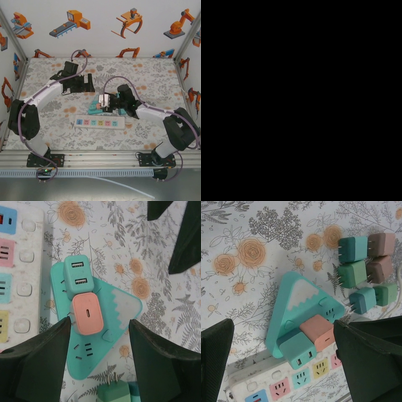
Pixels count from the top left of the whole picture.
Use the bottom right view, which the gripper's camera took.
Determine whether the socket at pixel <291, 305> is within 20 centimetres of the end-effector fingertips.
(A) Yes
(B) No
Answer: (A)
